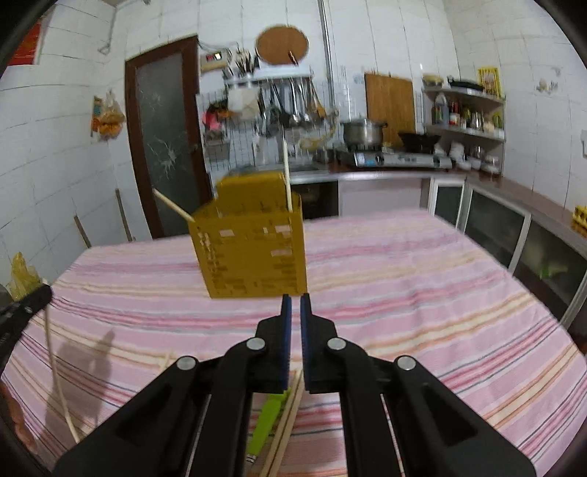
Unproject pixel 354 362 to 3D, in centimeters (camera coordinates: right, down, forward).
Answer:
(2.0, 4.0, 6.5)

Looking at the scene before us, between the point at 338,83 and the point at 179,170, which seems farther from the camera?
the point at 179,170

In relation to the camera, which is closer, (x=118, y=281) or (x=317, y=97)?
(x=118, y=281)

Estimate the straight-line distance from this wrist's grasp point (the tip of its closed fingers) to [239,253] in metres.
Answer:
0.181

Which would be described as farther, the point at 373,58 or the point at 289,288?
the point at 373,58

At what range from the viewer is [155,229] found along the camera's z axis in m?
1.683

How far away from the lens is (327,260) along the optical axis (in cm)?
39.2

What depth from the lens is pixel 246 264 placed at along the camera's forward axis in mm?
299

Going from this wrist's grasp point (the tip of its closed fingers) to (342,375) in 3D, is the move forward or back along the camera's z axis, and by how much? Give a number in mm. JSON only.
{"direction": "back", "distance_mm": 65}

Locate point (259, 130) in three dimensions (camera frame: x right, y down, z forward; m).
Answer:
(-0.231, -0.740, 1.370)

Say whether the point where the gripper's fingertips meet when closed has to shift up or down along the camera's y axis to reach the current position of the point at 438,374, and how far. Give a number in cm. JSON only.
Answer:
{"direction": "down", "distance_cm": 10.5}

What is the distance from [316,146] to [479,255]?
4.397 feet

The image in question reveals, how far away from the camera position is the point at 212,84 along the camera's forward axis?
122.2 cm

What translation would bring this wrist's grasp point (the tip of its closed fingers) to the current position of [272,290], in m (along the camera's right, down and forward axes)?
(-0.033, 0.033, 0.187)

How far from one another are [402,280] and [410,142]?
1285mm

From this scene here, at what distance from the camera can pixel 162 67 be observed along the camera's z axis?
1091 mm

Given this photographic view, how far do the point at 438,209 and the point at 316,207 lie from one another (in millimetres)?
784

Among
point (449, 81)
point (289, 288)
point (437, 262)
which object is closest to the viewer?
point (289, 288)

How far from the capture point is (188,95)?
48.65 inches

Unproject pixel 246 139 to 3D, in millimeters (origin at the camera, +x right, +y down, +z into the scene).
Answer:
(-332, -705, 1433)

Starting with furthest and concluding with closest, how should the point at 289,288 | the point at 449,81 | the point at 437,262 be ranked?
the point at 449,81 → the point at 437,262 → the point at 289,288

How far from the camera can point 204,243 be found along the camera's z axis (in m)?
0.287

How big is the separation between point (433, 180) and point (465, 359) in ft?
4.011

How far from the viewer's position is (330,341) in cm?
7.7

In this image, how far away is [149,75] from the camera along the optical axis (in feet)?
3.612

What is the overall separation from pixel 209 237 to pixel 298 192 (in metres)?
0.918

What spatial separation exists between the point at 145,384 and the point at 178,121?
168.5 centimetres
